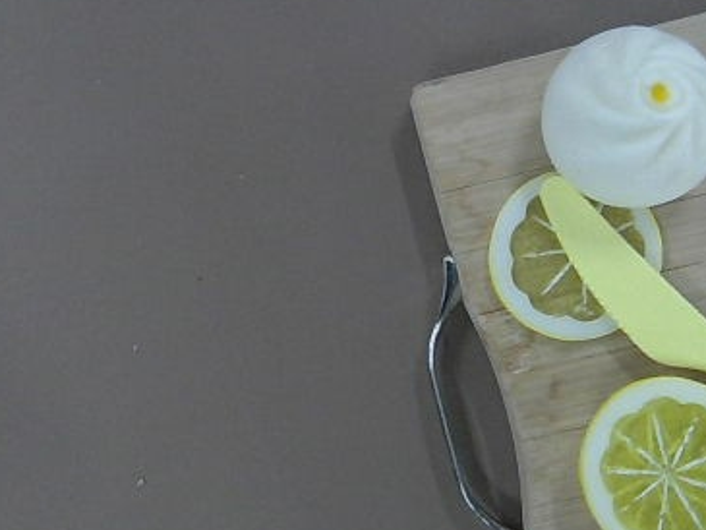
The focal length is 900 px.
Prompt: Looking at this photo, what's the depth of point (227, 401)? (in cm) Number only.
Response: 32.6

Prompt: Depth estimate for point (387, 47), please. (in cm) Number only.
Response: 33.8

Prompt: How far does point (500, 182) lie from the point of view of this shot? (in cm) Number only.
Response: 31.7

Prompt: What's the distance from my viewpoint to point (254, 289)? (in cm) Number only.
Response: 33.0

Prompt: Can you tell how far point (530, 323) is from the camera? (in cm) Number only.
Response: 30.8

Prompt: Compute the depth of point (424, 283) in camera coordinates. (in cm) Number only.
Response: 32.7

